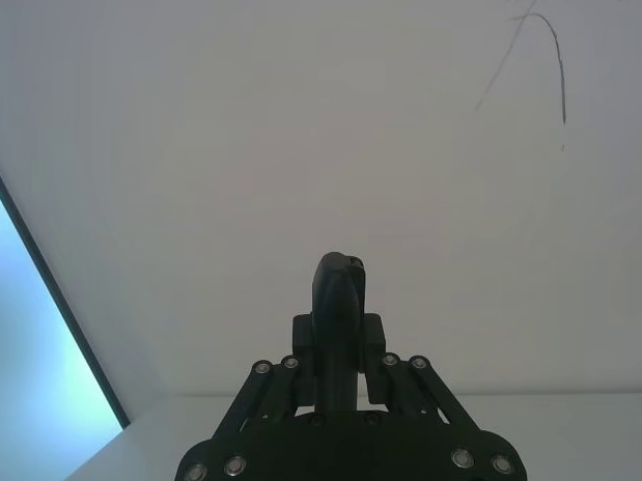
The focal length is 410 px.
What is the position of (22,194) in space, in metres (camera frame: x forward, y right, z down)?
(0.654, -0.484, -0.075)

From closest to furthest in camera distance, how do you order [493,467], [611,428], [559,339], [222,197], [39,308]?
[493,467] < [611,428] < [559,339] < [222,197] < [39,308]

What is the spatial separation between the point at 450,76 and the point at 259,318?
0.412 metres

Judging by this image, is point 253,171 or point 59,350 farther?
point 59,350

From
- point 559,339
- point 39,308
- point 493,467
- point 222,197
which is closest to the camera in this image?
point 493,467

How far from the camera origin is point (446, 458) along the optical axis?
97 mm

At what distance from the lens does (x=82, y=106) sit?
55.6 centimetres

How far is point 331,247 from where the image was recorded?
0.528m

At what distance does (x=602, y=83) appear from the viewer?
37.2 centimetres

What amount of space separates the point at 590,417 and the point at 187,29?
62.5 cm

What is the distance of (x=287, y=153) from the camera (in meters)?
0.497

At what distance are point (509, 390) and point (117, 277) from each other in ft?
1.994

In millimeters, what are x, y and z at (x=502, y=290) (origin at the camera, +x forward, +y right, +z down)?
(475, 212, 59)

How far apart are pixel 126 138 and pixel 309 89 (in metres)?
0.273

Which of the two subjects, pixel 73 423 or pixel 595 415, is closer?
pixel 595 415

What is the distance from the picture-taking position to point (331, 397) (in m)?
0.151

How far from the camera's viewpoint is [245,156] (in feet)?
1.689

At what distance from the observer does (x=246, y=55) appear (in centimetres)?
46.5

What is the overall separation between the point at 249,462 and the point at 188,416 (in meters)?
0.663

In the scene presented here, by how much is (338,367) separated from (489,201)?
352 mm

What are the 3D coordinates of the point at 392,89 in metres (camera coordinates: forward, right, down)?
(0.433, 0.076, -0.160)

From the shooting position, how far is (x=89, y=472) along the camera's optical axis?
0.622 m

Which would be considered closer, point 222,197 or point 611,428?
point 611,428
